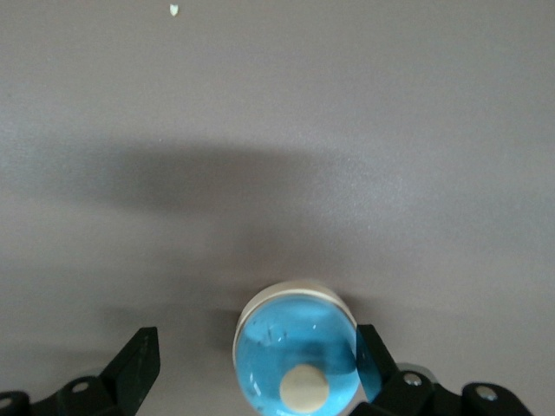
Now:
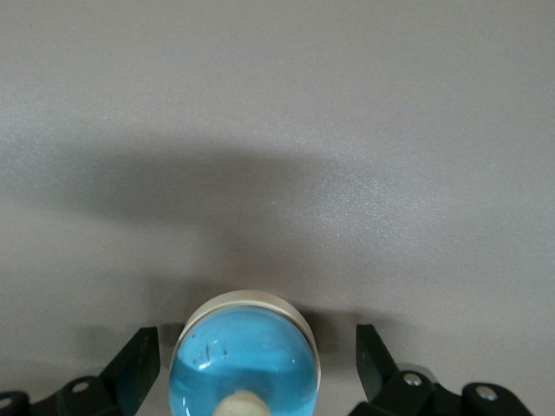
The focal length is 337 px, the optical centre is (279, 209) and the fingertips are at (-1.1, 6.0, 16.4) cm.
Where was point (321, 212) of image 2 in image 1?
[327, 204]
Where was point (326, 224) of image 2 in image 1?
[332, 215]
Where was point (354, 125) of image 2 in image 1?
[355, 121]
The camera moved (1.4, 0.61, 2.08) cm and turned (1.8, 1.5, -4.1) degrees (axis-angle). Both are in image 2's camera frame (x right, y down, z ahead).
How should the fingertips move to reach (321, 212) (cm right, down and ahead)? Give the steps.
In image 1: (327, 204)
Lens distortion: small
Corrected for the turn = (327, 204) rotated by (-1.8, -1.5, 4.1) degrees = (318, 218)
Shift in y = 218 - 212 = 6 px, too small to triangulate
Depth by eye ≈ 14.8 cm
Right of the camera = (x - centre x) * depth / focal length = (321 - 279) * 14.8 / 337 = 1.8 cm
Down from the camera = (y - centre y) * depth / focal length = (212 - 209) * 14.8 / 337 = 0.1 cm
Offset = (right, down, depth) - fingertips = (1.8, 0.1, 14.8) - (-1.1, 6.0, 16.4) = (2.9, -5.9, -1.6) cm
Is that point where the fingertips would close? no
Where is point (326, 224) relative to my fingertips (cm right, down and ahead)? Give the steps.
In image 1: (332, 215)
Lens distortion: small
Corrected for the turn = (332, 215) rotated by (-1.8, -1.5, 4.1) degrees = (322, 229)
Shift in y = 229 - 224 = 5 px, too small to triangulate
Depth by eye ≈ 14.9 cm
Right of the camera = (x - centre x) * depth / focal length = (326 - 279) * 14.9 / 337 = 2.1 cm
Down from the camera = (y - centre y) * depth / focal length = (224 - 209) * 14.9 / 337 = 0.7 cm
Offset = (right, down, depth) - fingertips = (2.1, 0.7, 14.9) - (-1.1, 6.0, 16.4) = (3.2, -5.3, -1.5) cm
Is that point where the fingertips would close? no
